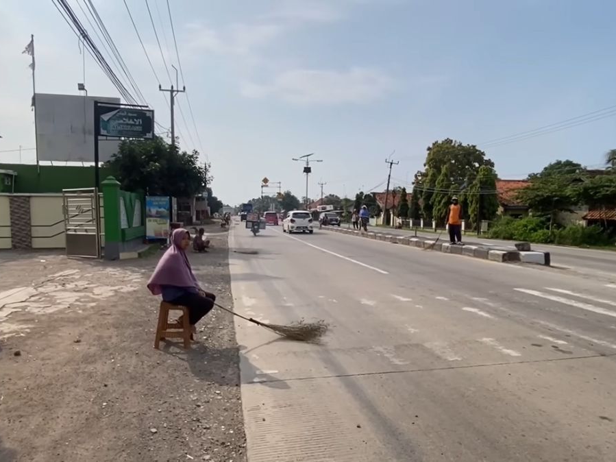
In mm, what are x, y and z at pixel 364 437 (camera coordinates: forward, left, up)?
(3463, -401, -1500)

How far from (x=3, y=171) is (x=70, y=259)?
13.9 m

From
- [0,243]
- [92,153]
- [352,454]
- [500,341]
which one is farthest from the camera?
[92,153]

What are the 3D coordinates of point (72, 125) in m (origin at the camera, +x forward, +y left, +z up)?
(34.76, 18.09, 8.07)

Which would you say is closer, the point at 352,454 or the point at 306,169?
the point at 352,454

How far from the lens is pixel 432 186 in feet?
175

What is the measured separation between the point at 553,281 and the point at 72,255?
1280 centimetres

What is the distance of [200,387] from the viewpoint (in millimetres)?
4326

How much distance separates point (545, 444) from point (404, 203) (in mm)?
62973

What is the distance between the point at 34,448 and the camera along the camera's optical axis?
3.08 meters

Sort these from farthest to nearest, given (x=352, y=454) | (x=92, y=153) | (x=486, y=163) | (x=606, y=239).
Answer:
(x=486, y=163), (x=92, y=153), (x=606, y=239), (x=352, y=454)

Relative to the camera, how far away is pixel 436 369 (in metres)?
4.87

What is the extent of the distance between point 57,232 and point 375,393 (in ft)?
49.5

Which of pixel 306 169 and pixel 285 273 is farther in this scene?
pixel 306 169

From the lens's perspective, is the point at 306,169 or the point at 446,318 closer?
the point at 446,318

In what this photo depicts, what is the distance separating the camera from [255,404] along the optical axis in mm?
3988

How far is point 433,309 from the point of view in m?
7.66

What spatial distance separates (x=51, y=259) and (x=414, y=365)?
11.8 m

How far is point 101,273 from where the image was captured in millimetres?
10881

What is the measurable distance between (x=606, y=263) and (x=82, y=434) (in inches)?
646

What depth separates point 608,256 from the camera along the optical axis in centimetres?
1890

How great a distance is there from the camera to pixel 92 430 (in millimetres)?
3369

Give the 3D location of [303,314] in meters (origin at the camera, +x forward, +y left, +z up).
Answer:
(7.39, 0.08, -1.30)
